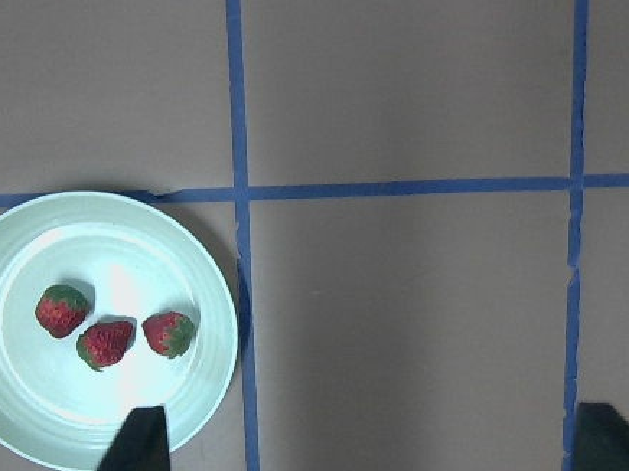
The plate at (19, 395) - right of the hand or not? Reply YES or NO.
NO

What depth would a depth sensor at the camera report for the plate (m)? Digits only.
0.474

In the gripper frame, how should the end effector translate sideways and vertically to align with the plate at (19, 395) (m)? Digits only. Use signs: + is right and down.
-0.230, 0.118

